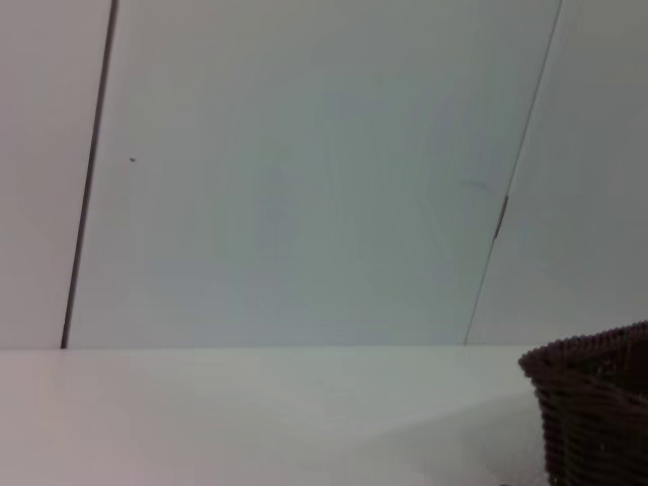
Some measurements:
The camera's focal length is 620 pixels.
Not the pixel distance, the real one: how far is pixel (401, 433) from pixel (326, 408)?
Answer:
I'd say 5.9 centimeters.
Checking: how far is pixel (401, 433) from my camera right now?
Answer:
46.6 centimeters from the camera.
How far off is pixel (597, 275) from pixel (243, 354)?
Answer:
Close to 44.9 centimeters.
